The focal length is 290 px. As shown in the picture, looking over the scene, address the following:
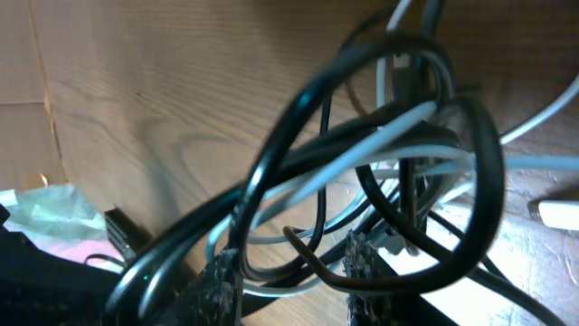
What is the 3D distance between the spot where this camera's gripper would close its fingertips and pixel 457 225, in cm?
10.0

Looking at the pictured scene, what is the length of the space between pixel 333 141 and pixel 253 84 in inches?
6.01

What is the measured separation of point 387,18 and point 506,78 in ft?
0.201

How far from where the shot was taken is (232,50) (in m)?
0.230

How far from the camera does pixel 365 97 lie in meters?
0.164

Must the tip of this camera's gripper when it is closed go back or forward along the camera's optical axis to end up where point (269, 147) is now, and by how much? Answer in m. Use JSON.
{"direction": "back", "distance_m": 0.022}

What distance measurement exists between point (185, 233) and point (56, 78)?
2.461 ft

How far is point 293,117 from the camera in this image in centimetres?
7.1

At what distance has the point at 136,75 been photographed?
0.356 m

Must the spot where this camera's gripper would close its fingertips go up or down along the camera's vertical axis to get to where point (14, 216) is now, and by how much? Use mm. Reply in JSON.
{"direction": "down", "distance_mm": 107}

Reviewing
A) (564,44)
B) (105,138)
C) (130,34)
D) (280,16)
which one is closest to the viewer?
(564,44)

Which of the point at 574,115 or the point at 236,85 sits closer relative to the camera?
the point at 574,115

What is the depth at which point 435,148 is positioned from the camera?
91 millimetres

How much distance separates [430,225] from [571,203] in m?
0.057

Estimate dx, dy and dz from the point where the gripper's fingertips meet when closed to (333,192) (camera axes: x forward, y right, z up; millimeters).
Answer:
(98, 31, 15)

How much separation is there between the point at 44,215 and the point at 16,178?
134 mm

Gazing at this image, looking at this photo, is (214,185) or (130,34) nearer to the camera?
(214,185)

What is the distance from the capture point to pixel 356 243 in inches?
3.33

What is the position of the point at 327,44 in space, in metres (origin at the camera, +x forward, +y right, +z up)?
(0.173, 0.024, 0.069)

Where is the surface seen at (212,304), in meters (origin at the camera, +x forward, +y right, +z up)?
(0.068, -0.017, -0.033)

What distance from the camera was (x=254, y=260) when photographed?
10.62 inches

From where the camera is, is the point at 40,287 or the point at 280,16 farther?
the point at 280,16

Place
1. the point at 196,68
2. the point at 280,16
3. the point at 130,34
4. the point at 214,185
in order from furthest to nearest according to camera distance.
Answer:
the point at 130,34
the point at 214,185
the point at 196,68
the point at 280,16

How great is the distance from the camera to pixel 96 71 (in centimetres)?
44.9

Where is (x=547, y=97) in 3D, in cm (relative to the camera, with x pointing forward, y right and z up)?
(11.4, 10.2, 2.5)

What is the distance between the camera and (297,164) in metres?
0.081

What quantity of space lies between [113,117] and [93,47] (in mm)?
107
